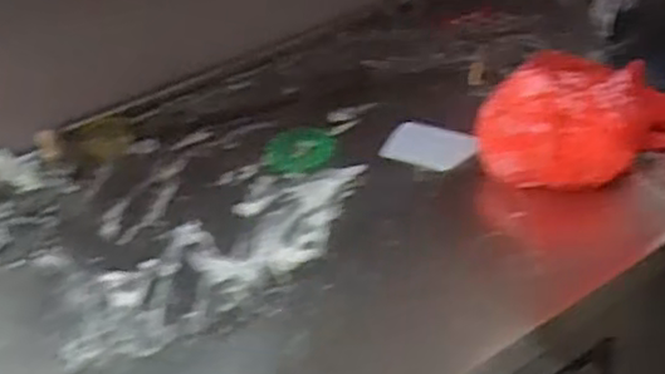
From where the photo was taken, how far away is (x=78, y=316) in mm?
978

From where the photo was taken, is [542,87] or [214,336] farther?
[542,87]

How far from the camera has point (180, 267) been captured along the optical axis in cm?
102.7

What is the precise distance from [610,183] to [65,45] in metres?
0.880

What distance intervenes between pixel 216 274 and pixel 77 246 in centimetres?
21.9

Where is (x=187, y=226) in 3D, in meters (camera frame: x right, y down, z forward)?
(-0.198, 0.054, 1.112)

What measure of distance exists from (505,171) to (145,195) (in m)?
0.524

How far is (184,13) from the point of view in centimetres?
142.2

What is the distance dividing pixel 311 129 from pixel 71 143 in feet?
1.267

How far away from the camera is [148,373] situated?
881 mm

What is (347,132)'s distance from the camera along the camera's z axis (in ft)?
4.132

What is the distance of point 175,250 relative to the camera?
3.495ft

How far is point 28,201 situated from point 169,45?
39.8 cm

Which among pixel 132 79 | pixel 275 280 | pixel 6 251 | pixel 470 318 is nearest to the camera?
pixel 470 318

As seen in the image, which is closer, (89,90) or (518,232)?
(518,232)

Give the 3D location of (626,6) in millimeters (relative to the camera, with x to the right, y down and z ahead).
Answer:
(513, -315, 1402)

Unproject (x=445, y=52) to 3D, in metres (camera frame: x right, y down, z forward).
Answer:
(0.202, -0.242, 1.439)

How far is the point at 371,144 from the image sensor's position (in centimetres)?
122.4

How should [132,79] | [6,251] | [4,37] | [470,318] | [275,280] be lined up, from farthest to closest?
[132,79] → [4,37] → [6,251] → [275,280] → [470,318]

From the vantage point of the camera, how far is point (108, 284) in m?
1.022

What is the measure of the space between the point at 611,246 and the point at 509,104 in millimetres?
223

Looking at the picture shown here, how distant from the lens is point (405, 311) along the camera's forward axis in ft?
2.972

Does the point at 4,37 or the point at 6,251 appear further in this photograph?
the point at 4,37
